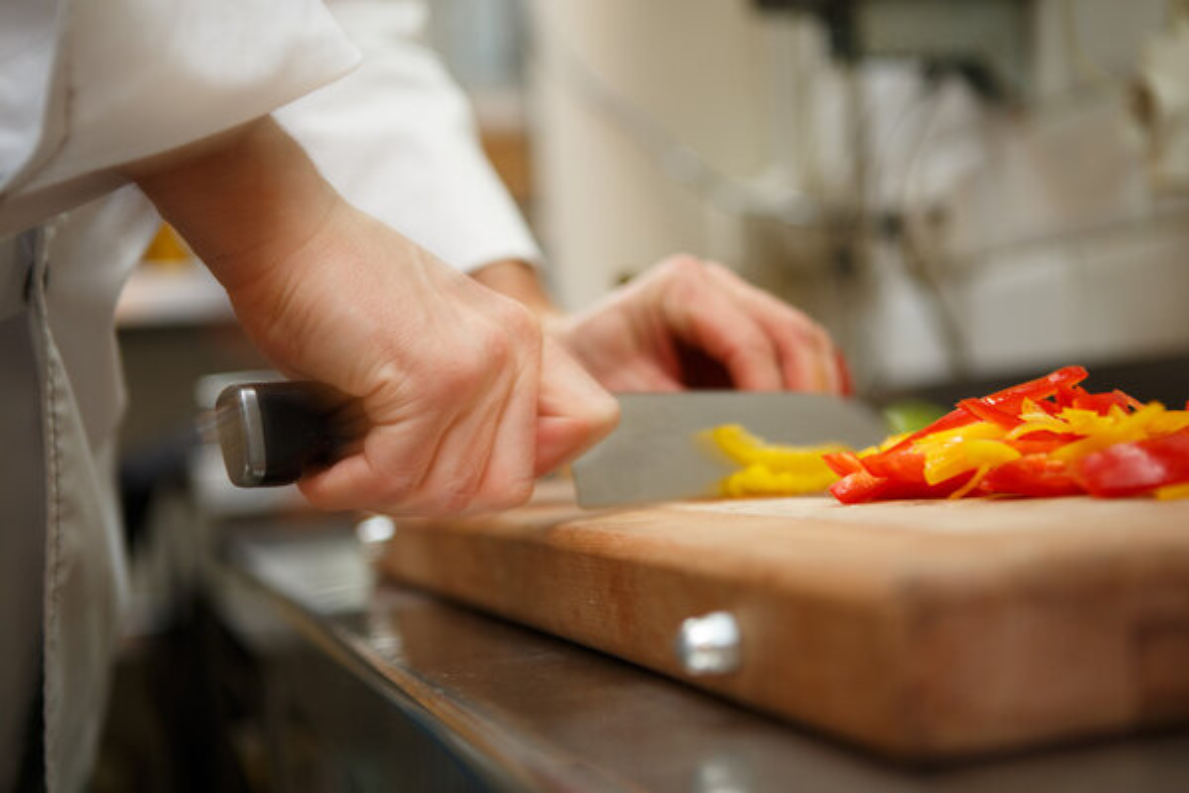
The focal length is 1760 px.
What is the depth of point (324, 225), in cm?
63.2
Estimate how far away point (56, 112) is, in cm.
59.4
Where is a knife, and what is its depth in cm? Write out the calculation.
Position in the image: (601, 476)
Edge pixels: (220, 435), (880, 435)
Apparent size = 880 - 220 = 660 px
Real size ~ 30.2 cm
Distance from the camera = focal length * real size / apparent size = 1760 * 30.2 / 660 = 80.5 cm
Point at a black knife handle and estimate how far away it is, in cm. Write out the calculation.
Position in the image: (284, 431)
Edge pixels: (218, 439), (359, 419)
Apparent size = sqrt((359 - 218)**2 + (439 - 419)**2) = 142 px
Real size ~ 5.3 cm
Distance from the camera = focal length * real size / apparent size = 1760 * 5.3 / 142 = 65.7 cm
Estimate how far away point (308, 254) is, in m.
0.626
